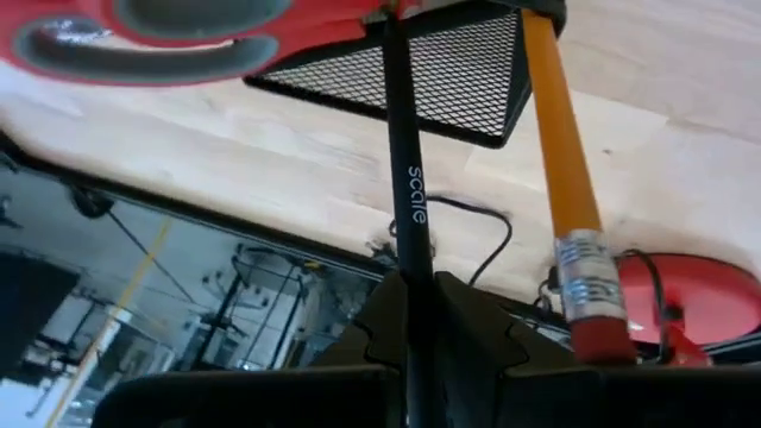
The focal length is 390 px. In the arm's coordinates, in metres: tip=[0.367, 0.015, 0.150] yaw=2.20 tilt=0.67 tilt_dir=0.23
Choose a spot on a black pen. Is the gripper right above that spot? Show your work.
Black pen: at (404, 155)
Going straight down, the gripper lands at: (493, 10)
Gap right in the picture: about -0.013 m
Gap up in the picture: about 0.019 m (measured parallel to the ground, though from here the point appears below the landing spot)
Picture right, in the arm's axes = (cos(yaw), sin(yaw)) = (cos(2.20), sin(2.20)) = (-0.589, 0.808)
Picture up, in the arm's axes = (-sin(yaw), cos(yaw)) = (-0.808, -0.589)
Move = gap right * picture right + gap up * picture up = -0.013 * (-0.589, 0.808) + 0.019 * (-0.808, -0.589) = (-0.008, -0.022) m
Target = tip + move = (0.367, 0.015) + (-0.008, -0.022) = (0.359, -0.007) m
Distance to move = sqrt((-0.008)^2 + (-0.022)^2) = 0.023 m
Lined up (within 0.02 m)? 0.023 >= 0.02, so no
